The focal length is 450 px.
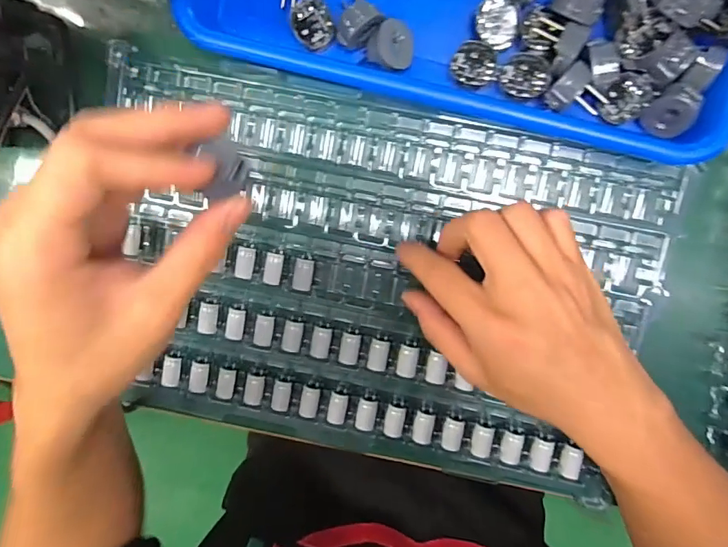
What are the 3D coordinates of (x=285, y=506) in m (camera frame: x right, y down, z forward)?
(-0.076, 0.225, 0.440)

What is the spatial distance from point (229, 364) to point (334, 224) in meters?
0.120

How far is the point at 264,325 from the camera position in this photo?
0.998 feet

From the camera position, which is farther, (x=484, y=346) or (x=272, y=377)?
(x=272, y=377)

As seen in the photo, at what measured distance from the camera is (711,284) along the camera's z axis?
0.982 feet

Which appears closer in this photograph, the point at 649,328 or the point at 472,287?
the point at 472,287

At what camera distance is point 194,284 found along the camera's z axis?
18.3 centimetres

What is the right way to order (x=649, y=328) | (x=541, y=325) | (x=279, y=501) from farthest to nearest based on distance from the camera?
(x=279, y=501) → (x=649, y=328) → (x=541, y=325)

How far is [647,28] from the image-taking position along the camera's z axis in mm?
242

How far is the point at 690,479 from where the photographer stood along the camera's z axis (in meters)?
0.241

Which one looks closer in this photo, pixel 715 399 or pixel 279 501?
pixel 715 399

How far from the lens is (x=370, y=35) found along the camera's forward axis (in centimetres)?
26.7

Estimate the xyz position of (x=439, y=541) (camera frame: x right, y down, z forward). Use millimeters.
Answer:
(55, 197, 335)

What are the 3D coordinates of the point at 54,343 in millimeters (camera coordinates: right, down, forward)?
(-109, 25, 160)

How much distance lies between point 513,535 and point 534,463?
0.094 metres

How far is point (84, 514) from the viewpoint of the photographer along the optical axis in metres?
0.258

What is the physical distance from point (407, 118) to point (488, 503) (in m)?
0.316

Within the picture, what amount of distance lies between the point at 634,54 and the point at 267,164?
0.724 ft

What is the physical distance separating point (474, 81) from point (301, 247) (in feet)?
0.485

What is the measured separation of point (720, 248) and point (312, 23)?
0.295 m

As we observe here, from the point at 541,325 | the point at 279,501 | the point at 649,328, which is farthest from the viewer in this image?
the point at 279,501

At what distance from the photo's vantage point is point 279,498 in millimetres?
444

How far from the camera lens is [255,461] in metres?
0.471
